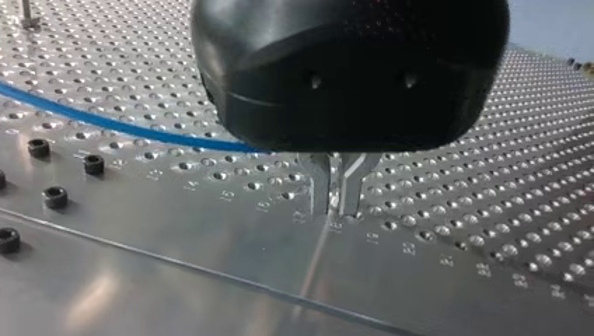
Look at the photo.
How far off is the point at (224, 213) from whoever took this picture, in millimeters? 214 millimeters
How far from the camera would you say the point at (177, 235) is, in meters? 0.194 meters
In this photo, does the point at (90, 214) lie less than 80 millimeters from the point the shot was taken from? no
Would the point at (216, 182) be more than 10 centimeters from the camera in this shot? yes
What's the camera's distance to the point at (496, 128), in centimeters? 40.0 centimeters
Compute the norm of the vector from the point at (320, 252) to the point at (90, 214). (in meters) 0.107 meters
